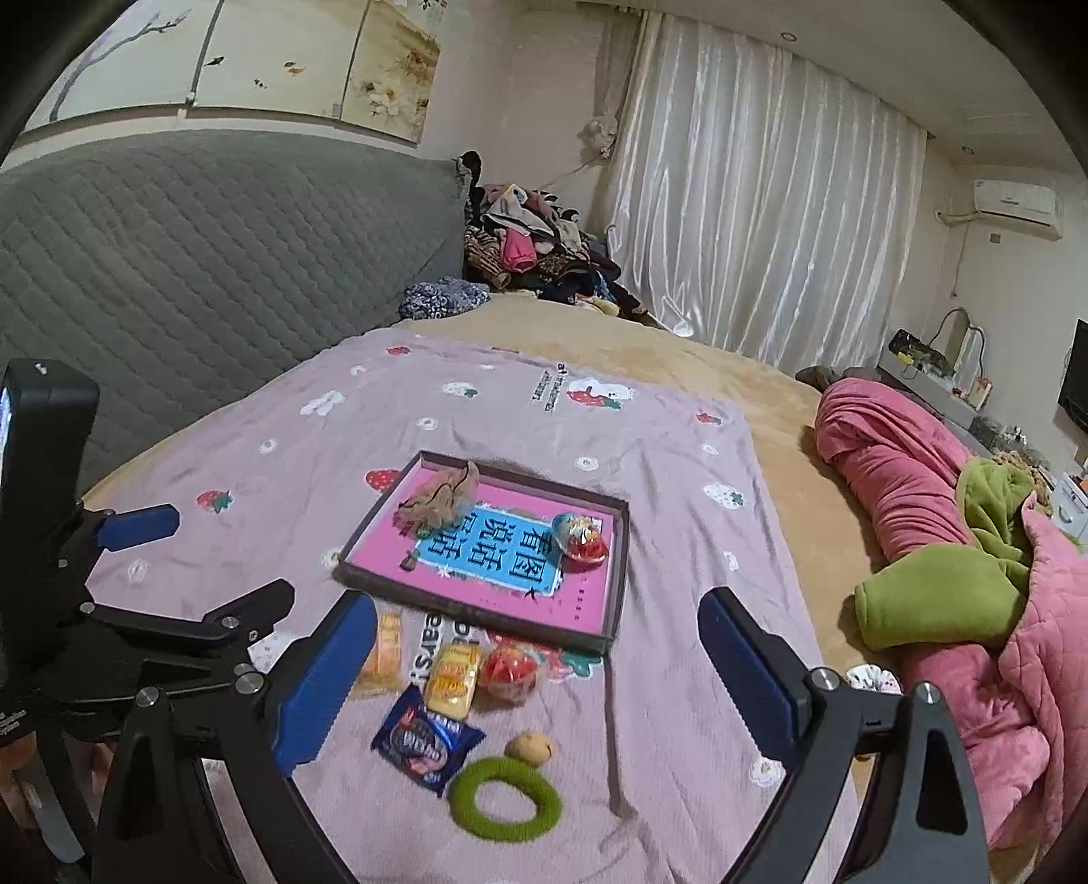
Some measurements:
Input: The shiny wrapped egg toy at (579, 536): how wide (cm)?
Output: about 5.8 centimetres
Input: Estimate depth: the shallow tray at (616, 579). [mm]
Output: about 468 millimetres
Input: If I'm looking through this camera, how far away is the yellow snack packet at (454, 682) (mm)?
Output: about 317 millimetres
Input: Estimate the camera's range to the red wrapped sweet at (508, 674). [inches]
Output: about 12.1 inches
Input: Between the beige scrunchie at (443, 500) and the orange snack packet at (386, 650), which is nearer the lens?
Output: the orange snack packet
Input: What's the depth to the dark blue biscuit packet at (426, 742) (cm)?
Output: about 25.6 centimetres
